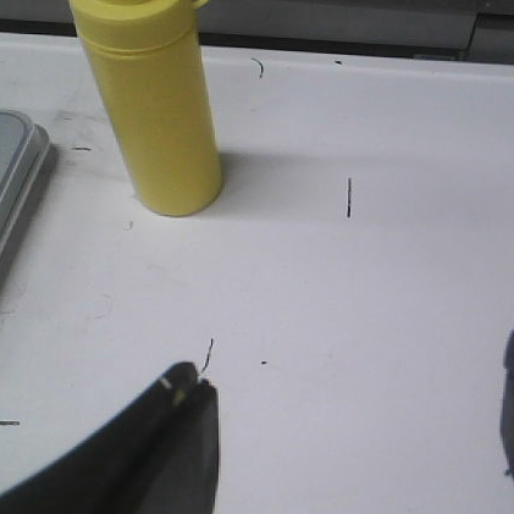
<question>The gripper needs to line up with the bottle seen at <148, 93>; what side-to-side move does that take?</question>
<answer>Left: 4.5 inches.</answer>
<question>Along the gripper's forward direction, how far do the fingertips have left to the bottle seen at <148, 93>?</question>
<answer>9.5 inches.</answer>
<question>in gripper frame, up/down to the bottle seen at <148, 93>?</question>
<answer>Up: 1.1 inches.</answer>
